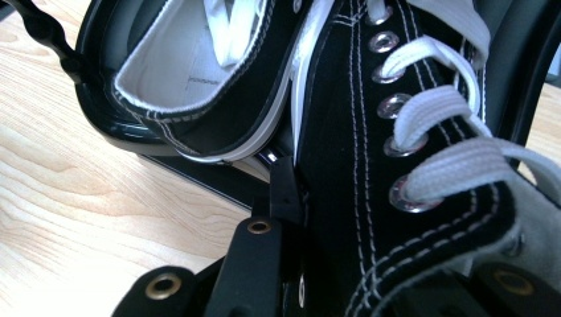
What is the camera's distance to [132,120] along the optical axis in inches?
7.30

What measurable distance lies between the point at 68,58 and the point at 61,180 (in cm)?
15.3

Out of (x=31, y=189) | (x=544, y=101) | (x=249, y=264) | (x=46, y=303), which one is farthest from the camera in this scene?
(x=544, y=101)

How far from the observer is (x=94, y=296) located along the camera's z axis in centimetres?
23.9

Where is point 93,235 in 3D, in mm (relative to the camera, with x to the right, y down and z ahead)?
(-170, 71, 259)

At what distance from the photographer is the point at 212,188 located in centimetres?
27.3

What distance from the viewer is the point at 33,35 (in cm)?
16.0

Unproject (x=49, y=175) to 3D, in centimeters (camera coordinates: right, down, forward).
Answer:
(-22.8, 1.7, 28.2)

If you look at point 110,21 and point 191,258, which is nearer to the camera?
point 110,21

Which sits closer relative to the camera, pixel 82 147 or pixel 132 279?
pixel 132 279

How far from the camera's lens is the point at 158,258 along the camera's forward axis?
0.253 m

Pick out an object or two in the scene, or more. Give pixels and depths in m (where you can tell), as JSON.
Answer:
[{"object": "held sneaker", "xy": [396, 165]}, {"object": "rack", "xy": [113, 124], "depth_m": 0.184}]

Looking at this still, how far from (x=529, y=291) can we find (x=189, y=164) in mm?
265

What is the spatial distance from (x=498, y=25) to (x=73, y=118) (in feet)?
1.242

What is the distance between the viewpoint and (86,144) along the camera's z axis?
296mm

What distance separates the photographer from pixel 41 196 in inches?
10.74

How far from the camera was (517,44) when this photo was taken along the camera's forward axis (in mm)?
158

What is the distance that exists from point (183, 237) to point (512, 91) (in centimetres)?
26.3
